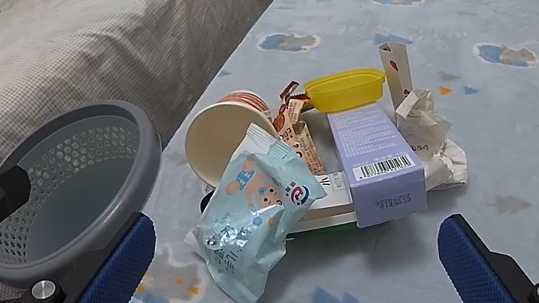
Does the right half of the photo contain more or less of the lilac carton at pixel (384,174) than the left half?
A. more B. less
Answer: A
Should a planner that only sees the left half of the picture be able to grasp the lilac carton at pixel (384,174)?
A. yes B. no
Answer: B
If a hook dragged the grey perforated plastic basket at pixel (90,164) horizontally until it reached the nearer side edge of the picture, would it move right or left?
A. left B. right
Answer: A
